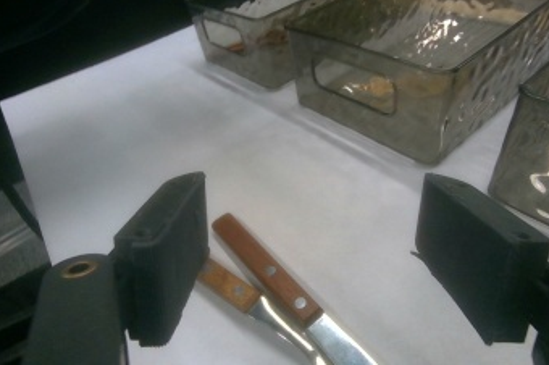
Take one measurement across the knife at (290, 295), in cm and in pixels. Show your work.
Real span ≈ 1.4 cm
Edge pixels: (281, 305), (301, 286)
Span in pixels = √((301 − 281)² + (305 − 286)²) = 28 px
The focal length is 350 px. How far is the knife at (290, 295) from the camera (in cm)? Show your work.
Distance = focal length × real span ÷ span in pixels = 350 × 1.4 ÷ 28 = 17.5 cm
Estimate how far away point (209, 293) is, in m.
0.209
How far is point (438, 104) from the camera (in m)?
0.218
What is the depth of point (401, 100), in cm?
23.6
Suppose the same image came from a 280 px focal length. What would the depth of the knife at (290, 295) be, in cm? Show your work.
Distance = focal length × real span ÷ span in pixels = 280 × 1.4 ÷ 28 = 14.0 cm
